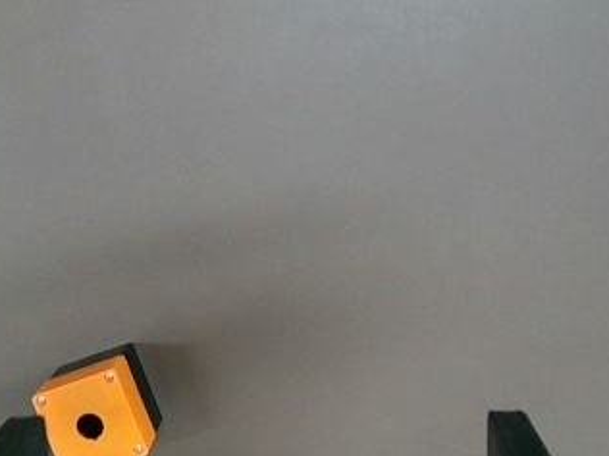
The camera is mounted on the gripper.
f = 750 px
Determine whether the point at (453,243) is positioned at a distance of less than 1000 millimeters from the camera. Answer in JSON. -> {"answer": true}
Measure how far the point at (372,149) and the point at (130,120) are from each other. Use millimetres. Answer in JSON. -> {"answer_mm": 206}
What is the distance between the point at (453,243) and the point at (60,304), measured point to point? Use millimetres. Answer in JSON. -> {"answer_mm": 343}
